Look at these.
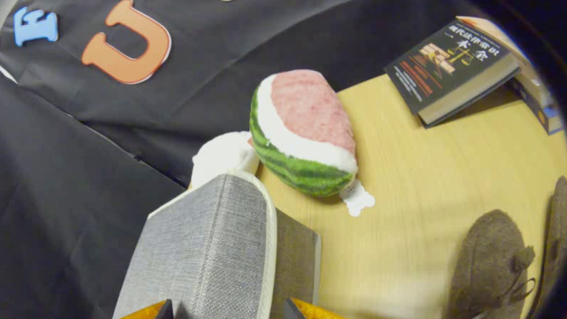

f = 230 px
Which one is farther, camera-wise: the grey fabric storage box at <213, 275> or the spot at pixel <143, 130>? Looking at the grey fabric storage box at <213, 275> and the spot at pixel <143, 130>, the one further back is the spot at pixel <143, 130>.
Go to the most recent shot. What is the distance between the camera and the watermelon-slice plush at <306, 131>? The depth of the watermelon-slice plush at <306, 131> is 28.6 cm.
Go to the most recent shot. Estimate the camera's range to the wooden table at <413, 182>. Seen from the camera, the wooden table at <413, 182> lies at a depth of 27.6 cm.
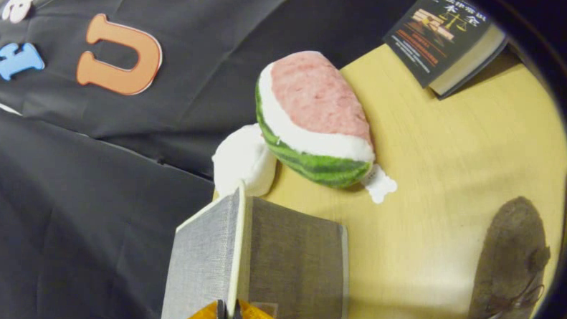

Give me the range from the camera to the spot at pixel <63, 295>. The range from the camera to the spot at pixel <63, 295> is 44.7 cm.
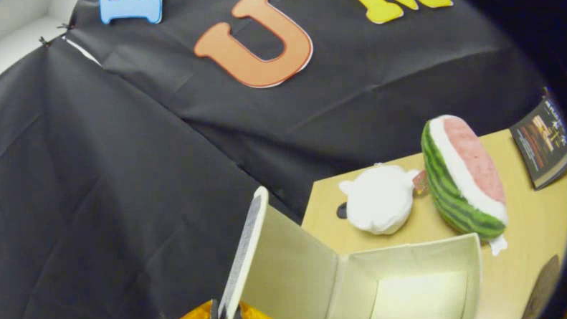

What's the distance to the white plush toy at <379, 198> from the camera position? The depth of the white plush toy at <379, 198> is 42.7 cm.
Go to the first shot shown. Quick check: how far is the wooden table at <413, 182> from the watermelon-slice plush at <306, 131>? Between the wooden table at <413, 182> and the watermelon-slice plush at <306, 131>, the distance is 16.3 cm.
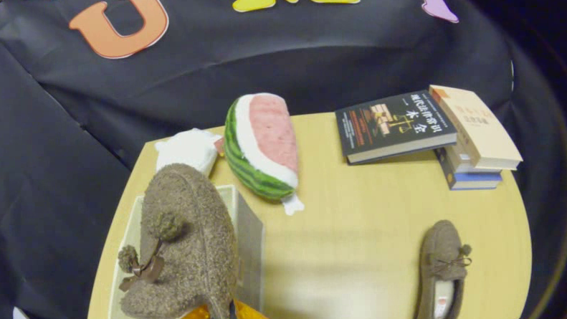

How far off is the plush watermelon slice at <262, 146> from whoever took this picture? Judging by eye, the plush watermelon slice at <262, 146> is 42.0 cm from the camera.
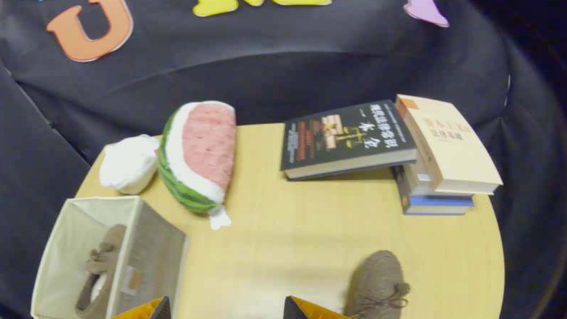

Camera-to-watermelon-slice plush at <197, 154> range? The watermelon-slice plush at <197, 154> appears at a camera distance of 39.1 cm.
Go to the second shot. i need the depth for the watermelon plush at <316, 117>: The distance between the lens and the watermelon plush at <316, 117> is 27.6 cm.
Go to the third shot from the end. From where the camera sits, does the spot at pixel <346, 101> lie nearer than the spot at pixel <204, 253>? yes
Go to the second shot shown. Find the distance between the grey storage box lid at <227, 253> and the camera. The depth of the grey storage box lid at <227, 253> is 14.3 cm.
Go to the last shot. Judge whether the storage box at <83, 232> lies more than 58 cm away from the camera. no
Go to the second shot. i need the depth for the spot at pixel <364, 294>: Judging by eye, the spot at pixel <364, 294> is 22.6 cm from the camera.
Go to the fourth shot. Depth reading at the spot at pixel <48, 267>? The camera depth at the spot at pixel <48, 267> is 44.5 cm.
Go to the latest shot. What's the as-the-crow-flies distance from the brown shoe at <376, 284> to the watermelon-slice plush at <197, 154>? The actual distance between the brown shoe at <376, 284> and the watermelon-slice plush at <197, 154> is close to 37.8 cm.
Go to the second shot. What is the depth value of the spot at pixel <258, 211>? The distance from the camera to the spot at pixel <258, 211> is 18.2 cm.
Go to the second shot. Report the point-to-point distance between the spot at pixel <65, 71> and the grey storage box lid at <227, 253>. The estimated distance from the grey storage box lid at <227, 253> to the spot at pixel <65, 71> is 91.7 cm.
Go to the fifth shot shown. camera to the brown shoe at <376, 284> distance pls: The camera is separated from the brown shoe at <376, 284> by 25.5 cm.
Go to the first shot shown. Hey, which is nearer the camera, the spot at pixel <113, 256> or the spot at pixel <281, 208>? When the spot at pixel <113, 256> and the spot at pixel <281, 208> are compared by distance to the camera, the closer is the spot at pixel <281, 208>.
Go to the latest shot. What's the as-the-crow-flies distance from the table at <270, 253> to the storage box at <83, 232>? The actual distance between the table at <270, 253> and the storage box at <83, 232> is close to 36.2 cm.
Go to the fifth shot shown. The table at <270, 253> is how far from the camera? The distance from the camera to the table at <270, 253> comes out to 35.8 cm.
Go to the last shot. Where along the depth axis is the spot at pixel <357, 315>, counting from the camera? The spot at pixel <357, 315> lies at roughly 23.2 cm from the camera.
